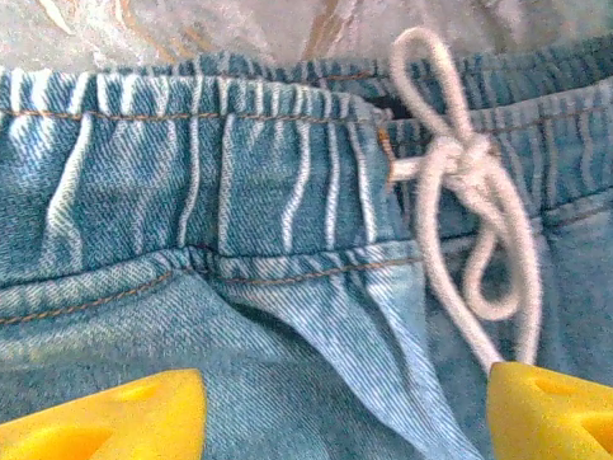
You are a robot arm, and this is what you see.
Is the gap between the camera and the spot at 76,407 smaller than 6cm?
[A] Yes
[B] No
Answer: [B]
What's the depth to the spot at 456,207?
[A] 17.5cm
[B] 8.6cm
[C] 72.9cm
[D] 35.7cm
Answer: [A]
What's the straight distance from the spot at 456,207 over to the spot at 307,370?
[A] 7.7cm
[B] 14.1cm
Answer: [A]
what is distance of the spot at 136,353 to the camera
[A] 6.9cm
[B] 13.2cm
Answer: [B]
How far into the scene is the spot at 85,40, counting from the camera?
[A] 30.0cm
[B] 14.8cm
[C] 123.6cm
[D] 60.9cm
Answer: [B]
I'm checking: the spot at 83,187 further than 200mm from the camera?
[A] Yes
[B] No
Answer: [B]
